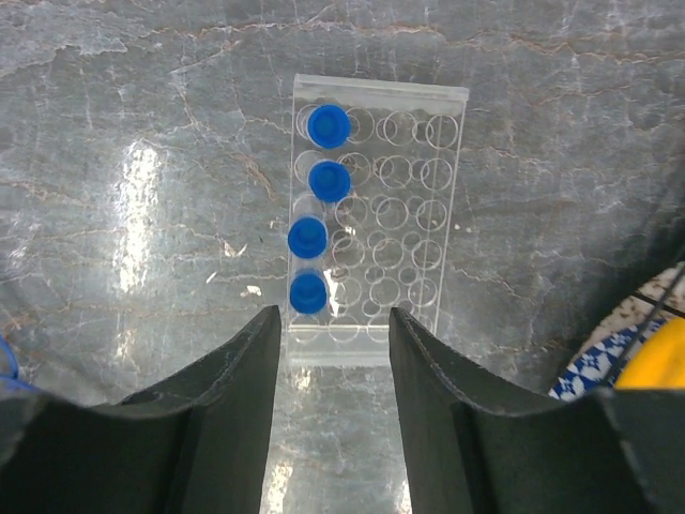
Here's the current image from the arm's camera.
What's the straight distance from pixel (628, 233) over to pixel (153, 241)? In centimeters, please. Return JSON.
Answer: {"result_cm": 27.0}
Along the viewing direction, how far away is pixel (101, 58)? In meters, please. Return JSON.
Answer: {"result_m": 0.188}
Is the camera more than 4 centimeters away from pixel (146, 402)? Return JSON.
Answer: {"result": true}
